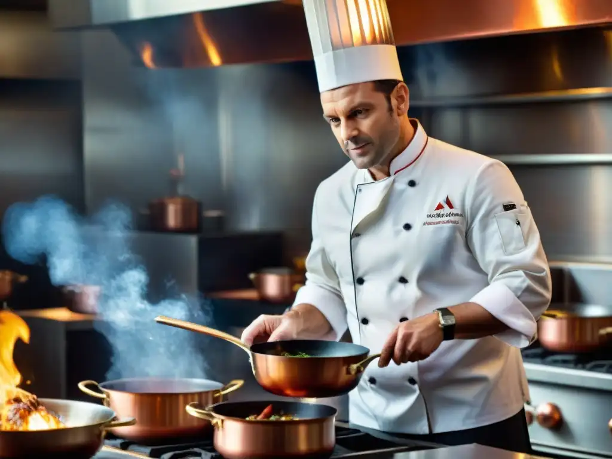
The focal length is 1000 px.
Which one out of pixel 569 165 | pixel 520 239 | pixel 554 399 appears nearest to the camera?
pixel 520 239

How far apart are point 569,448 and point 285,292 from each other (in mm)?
1469

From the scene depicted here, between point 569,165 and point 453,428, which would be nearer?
point 453,428

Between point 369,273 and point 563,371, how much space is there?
105cm

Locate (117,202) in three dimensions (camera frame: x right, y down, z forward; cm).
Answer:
(-97, -14, 511)

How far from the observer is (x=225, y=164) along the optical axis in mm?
5246

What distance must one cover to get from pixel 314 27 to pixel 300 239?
2503mm

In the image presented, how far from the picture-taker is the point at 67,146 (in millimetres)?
5215

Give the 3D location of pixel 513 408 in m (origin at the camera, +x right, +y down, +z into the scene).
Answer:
(0.50, 0.43, 2.41)

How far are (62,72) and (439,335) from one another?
139 inches

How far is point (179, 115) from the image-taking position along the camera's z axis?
5.28m

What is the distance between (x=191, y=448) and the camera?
1.99 m

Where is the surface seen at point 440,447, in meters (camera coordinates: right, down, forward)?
(0.28, 0.45, 2.04)

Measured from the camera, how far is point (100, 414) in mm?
1931

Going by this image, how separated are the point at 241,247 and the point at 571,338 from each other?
191cm

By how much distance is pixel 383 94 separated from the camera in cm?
233

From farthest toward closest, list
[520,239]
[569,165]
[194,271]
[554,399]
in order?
[194,271]
[569,165]
[554,399]
[520,239]

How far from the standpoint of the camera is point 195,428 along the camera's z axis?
207 cm

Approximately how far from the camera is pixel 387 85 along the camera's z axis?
2.35 m

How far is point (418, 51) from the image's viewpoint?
4246mm

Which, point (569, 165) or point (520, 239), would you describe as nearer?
point (520, 239)

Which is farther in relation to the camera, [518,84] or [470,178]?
[518,84]

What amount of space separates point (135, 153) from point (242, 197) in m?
0.60
